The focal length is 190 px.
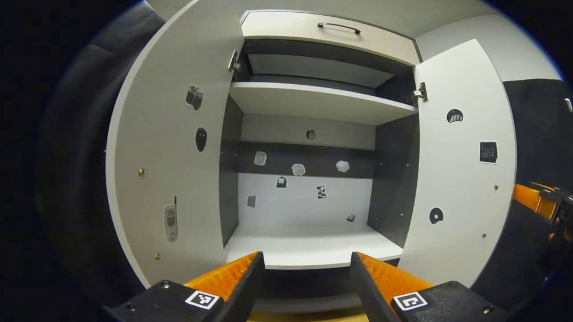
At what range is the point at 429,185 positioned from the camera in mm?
313

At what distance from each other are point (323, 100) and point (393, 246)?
48.7cm

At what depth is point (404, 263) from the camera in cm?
32.0

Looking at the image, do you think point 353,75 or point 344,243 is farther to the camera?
point 353,75

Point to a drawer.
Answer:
[334,29]

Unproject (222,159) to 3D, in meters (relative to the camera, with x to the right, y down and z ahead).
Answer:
(-0.146, -0.005, 0.403)

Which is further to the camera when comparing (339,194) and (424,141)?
(339,194)

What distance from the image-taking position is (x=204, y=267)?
0.23 meters

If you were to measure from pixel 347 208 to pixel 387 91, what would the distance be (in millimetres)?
494

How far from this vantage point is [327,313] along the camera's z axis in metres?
0.40

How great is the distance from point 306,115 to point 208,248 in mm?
505

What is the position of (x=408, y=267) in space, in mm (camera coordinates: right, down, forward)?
(286, 288, 299)

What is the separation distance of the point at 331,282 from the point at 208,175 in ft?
1.72

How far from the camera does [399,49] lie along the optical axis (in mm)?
364

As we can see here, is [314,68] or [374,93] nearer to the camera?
[314,68]

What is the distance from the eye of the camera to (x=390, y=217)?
46.0 centimetres

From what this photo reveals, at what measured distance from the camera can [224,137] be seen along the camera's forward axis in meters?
0.42

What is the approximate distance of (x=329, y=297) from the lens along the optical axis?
38.4cm
